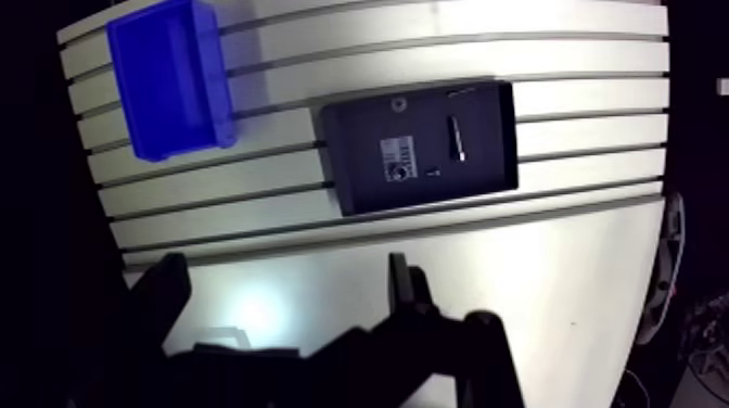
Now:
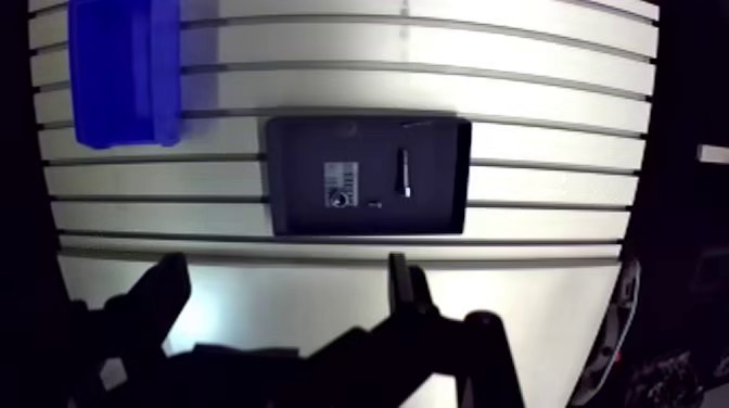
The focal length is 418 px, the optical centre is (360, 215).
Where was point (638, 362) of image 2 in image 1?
[690, 305]
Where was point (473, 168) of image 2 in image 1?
[519, 126]
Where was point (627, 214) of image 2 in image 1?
[663, 150]
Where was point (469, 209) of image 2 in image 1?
[521, 165]
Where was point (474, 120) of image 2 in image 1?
[513, 81]
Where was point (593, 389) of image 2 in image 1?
[656, 324]
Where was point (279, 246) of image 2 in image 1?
[348, 227]
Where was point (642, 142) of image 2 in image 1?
[667, 81]
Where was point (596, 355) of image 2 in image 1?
[653, 291]
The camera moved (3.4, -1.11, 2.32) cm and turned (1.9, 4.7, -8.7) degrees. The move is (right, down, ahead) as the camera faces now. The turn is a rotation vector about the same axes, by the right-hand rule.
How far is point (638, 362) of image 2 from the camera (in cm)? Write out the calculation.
Same point in image 1: (690, 305)
Lens distortion: too large to triangulate
Depth ≈ 183.7 cm
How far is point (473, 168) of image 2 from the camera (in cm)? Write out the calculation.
Same point in image 1: (519, 126)
Lens distortion: too large to triangulate
Depth ≈ 45.5 cm
